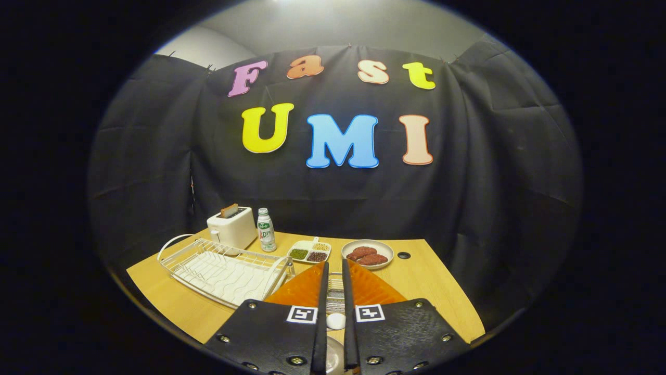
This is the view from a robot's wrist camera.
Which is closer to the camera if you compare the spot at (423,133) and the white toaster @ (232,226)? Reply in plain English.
The nearer to the camera, of the spot at (423,133) and the white toaster @ (232,226), is the white toaster @ (232,226).

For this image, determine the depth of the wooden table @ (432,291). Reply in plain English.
Along the camera's viewing axis, the wooden table @ (432,291) is 37.0 cm out.

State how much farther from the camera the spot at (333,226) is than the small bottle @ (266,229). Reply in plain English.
Compared with the small bottle @ (266,229), the spot at (333,226) is farther from the lens by 29.3 cm.

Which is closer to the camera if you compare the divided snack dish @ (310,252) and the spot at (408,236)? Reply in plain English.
Measured from the camera, the closer of the divided snack dish @ (310,252) and the spot at (408,236) is the divided snack dish @ (310,252).

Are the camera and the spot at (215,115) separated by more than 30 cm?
yes

